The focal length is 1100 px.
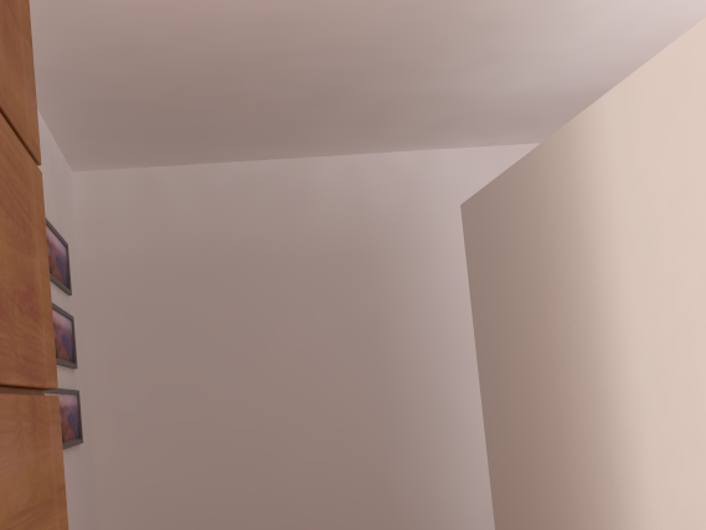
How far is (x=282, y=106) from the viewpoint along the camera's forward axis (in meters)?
5.06

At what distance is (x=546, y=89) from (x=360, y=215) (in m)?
1.45

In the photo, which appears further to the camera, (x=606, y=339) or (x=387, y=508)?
(x=387, y=508)

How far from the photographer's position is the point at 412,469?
19.9ft

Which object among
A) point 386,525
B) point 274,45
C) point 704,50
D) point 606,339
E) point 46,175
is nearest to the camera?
point 704,50

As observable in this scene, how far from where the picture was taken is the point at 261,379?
19.8 ft

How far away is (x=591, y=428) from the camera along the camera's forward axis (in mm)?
3671

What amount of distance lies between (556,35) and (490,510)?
288cm

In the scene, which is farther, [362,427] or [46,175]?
[362,427]

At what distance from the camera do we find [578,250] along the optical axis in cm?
366

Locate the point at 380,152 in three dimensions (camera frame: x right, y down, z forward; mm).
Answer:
(156, -639, 6246)

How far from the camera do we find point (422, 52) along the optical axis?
443cm

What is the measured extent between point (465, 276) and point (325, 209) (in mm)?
882

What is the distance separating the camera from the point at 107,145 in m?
5.51

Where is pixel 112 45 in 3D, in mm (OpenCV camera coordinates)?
(-862, -788, 4018)

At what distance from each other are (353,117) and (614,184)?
2.28 m

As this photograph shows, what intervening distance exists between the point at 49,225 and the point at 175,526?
78.5 inches

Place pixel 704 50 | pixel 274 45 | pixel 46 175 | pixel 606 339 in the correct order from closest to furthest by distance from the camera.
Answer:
pixel 704 50, pixel 606 339, pixel 274 45, pixel 46 175

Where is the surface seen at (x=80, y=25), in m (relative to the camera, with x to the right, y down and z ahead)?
(-0.92, -0.81, 3.79)

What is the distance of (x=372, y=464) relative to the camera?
6.05 meters

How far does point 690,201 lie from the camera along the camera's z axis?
9.21 feet

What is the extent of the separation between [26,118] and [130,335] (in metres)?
4.48

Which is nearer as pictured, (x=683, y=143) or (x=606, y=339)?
(x=683, y=143)
